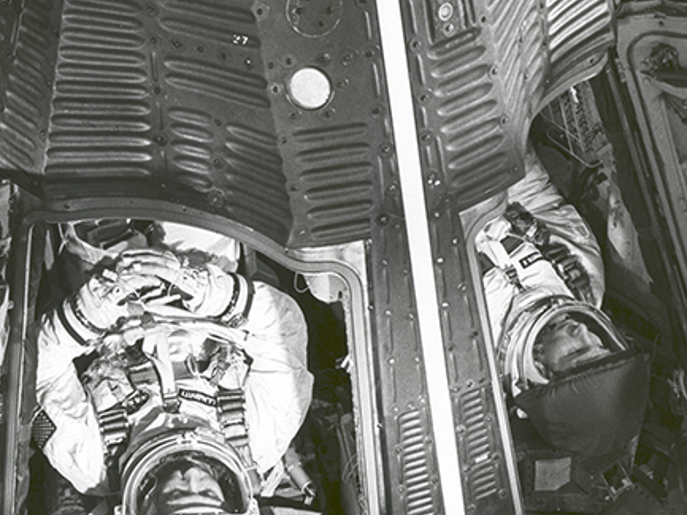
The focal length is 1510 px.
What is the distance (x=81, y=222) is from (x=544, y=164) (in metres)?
0.75

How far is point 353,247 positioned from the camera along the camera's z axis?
2.34m

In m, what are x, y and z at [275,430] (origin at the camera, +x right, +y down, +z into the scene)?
(-0.11, 0.27, 2.36)

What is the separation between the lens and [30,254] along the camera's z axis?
92.1 inches

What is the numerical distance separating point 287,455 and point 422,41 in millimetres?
679

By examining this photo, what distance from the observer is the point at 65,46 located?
7.54 ft

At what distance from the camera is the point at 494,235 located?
244 cm

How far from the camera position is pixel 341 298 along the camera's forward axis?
2361 millimetres

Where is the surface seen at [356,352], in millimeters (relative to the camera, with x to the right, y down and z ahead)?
(20, 148, 2359)

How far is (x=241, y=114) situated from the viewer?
230 cm

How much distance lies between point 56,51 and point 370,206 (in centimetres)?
53

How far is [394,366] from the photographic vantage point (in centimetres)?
236

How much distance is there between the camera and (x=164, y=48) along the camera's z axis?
2278 millimetres

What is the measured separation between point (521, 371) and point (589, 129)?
42 cm

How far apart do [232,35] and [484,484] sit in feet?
2.68

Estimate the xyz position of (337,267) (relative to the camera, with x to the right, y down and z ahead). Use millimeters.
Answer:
(-10, 15, 2337)

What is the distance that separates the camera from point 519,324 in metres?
2.45

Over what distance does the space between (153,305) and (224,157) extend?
0.83 ft
